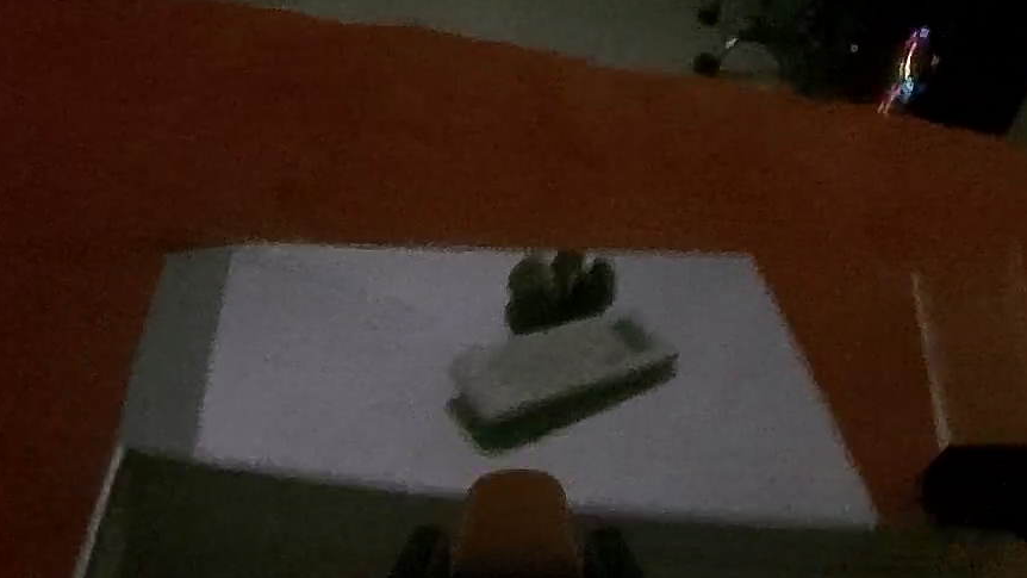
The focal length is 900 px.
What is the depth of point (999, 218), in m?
0.771
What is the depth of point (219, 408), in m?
0.446
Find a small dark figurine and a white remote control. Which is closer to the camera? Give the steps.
Small dark figurine: at (552, 290), depth ≈ 52.0 cm
White remote control: at (518, 375), depth ≈ 46.7 cm
Compare the depths: 46.7 < 52.0
Answer: white remote control
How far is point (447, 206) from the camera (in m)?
0.611
